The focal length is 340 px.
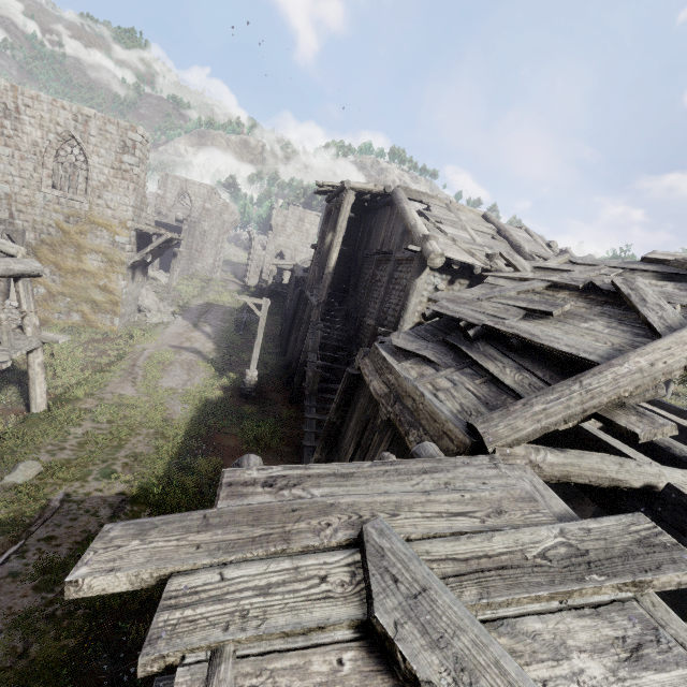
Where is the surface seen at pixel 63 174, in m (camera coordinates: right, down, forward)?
(-17.96, -10.86, 22.06)

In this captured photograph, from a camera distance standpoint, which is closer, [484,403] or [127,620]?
[484,403]

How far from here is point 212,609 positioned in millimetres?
1840

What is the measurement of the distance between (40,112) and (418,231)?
1960 cm

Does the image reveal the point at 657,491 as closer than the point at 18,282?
Yes

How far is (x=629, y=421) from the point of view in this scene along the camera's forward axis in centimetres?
367

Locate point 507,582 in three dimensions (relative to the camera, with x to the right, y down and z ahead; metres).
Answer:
(0.98, 1.42, 2.05)

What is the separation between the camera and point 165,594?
1935 millimetres

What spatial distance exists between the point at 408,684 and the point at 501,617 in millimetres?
699

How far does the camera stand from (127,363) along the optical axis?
53.7ft

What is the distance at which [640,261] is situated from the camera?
6.65 metres

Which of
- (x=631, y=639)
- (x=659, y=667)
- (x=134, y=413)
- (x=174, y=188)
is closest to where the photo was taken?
(x=659, y=667)

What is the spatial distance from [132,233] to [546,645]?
77.4 feet

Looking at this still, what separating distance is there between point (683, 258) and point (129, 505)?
12.9m

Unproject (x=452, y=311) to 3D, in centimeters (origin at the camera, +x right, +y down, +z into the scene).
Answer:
(220, -64, 693)

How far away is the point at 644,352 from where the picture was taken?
3996 mm

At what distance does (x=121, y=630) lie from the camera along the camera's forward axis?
5969mm

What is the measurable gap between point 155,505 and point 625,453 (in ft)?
32.6

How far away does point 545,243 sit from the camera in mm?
17797

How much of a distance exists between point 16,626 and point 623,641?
8.29 meters

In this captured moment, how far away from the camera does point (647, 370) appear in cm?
386

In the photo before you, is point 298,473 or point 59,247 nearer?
point 298,473

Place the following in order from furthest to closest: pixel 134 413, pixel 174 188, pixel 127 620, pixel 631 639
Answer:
1. pixel 174 188
2. pixel 134 413
3. pixel 127 620
4. pixel 631 639
